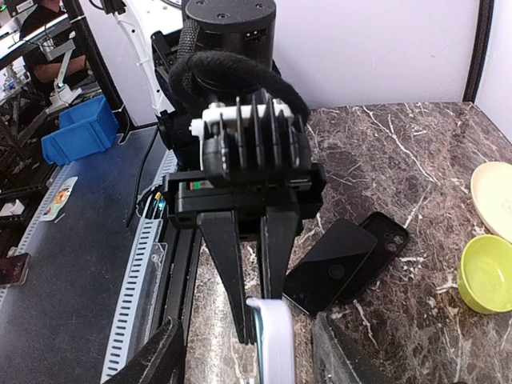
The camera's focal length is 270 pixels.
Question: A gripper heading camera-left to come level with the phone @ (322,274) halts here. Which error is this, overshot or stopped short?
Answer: Overshot

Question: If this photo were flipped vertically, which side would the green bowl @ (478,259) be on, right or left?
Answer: Right

